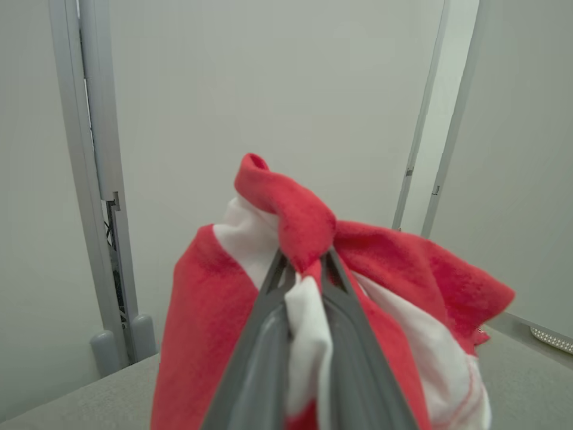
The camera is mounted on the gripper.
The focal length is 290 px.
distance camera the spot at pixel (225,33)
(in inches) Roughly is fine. Roughly 19 inches.
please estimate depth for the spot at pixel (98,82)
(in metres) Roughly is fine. About 0.41 metres.
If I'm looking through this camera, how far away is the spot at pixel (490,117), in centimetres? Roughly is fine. About 80 centimetres from the camera.
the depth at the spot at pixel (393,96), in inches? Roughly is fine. Somewhere near 32 inches.
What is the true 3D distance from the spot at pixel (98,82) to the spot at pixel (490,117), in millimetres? Just about 945 millimetres.
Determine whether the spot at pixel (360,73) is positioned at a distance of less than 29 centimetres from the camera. no
